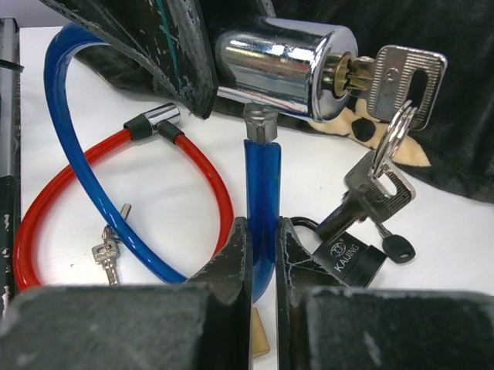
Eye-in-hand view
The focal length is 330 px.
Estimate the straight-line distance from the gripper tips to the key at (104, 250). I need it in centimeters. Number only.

17.6

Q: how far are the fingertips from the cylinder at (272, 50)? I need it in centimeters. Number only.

8.2

